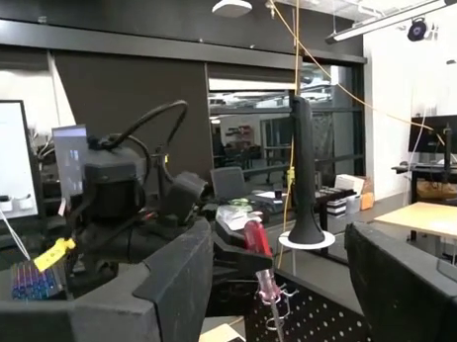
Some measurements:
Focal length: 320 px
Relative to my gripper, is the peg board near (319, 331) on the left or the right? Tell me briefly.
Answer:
Right, no doubt.
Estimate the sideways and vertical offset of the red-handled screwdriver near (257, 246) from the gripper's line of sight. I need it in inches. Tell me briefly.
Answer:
Move 0.1 inches to the left and 5.9 inches down.
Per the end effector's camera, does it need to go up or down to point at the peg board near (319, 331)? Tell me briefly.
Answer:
Nudge it down.
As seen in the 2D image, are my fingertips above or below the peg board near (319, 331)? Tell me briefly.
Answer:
In the 2D image, the fingertips are above the peg board near (319, 331).
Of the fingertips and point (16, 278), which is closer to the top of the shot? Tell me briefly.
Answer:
The fingertips are nearer the top of the shot than point (16, 278).
